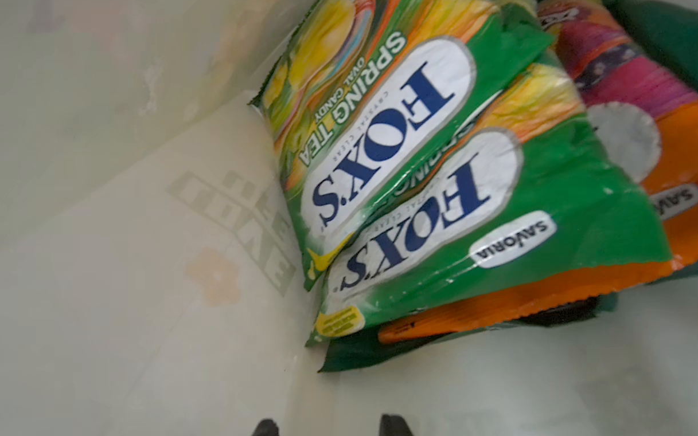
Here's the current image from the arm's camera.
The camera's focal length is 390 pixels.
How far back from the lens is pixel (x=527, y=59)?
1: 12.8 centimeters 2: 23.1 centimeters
1: 12.8 centimeters
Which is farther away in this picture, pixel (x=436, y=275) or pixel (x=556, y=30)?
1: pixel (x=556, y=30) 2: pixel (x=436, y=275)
1: pixel (x=556, y=30)
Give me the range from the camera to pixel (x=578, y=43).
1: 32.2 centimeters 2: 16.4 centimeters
2: 16.4 centimeters
